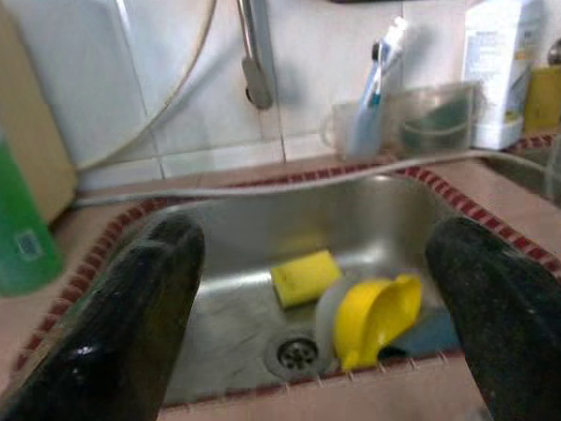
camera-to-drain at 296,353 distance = 448 mm
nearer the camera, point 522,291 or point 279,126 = point 522,291
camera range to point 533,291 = 64 mm
